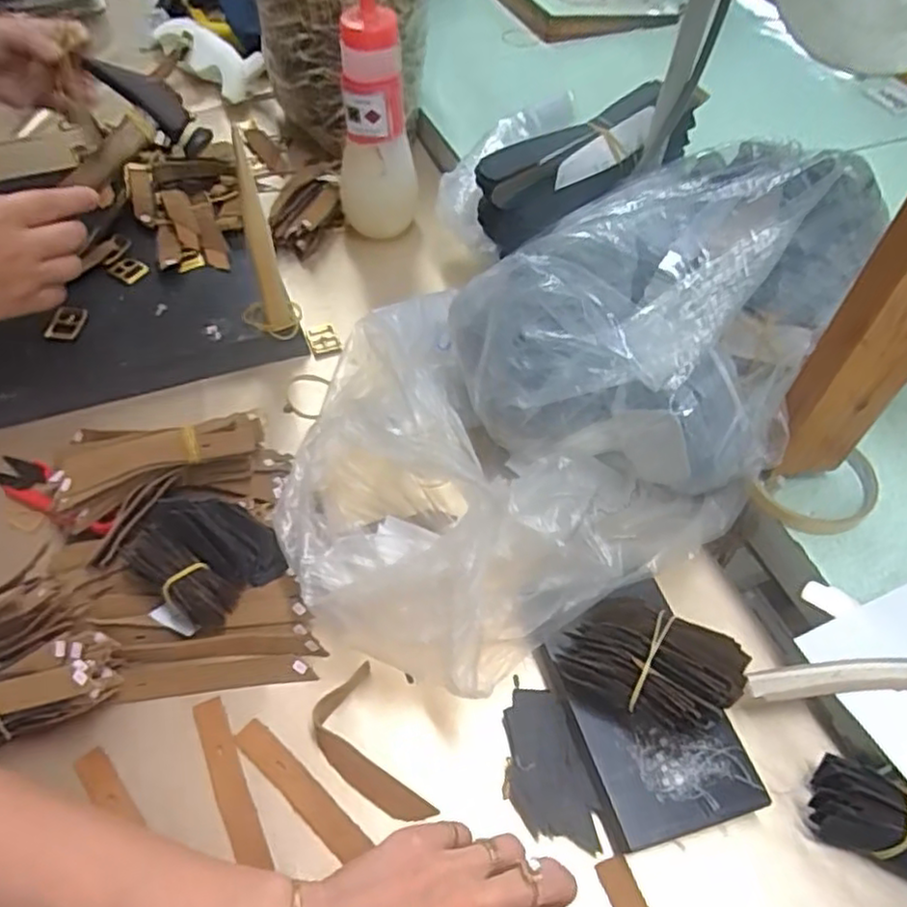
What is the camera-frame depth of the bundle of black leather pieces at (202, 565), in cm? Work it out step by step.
Opposite edges: (155, 503), (242, 596)
Real span across the line of sight ~ 7.9 cm
Apparent span = sqrt((242 - 155)**2 + (596 - 503)**2) = 127 px
Focal length ~ 690 px
Distance = focal length * real span / apparent span = 690 * 7.9 / 127 = 42.9 cm
